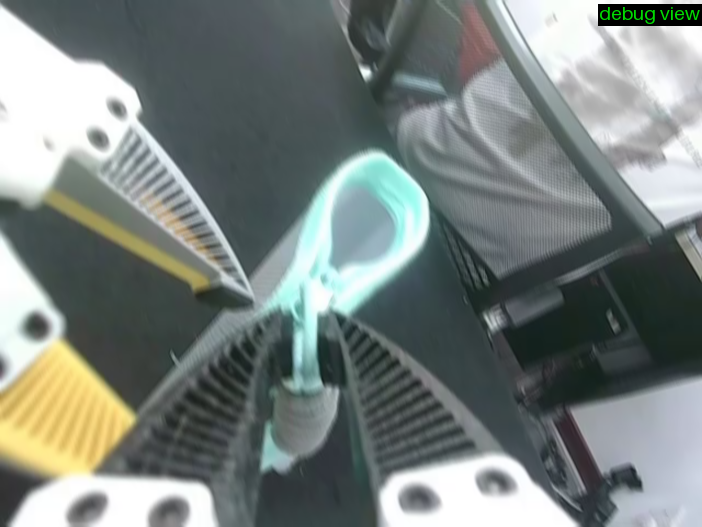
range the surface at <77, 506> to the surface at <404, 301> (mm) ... 392
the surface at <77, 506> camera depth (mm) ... 70
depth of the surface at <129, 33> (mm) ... 398
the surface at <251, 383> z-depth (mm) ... 99
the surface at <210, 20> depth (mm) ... 457
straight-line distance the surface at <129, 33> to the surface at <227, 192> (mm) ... 152
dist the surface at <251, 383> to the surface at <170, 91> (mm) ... 365
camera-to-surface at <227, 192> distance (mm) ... 390
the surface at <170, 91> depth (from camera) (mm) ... 398
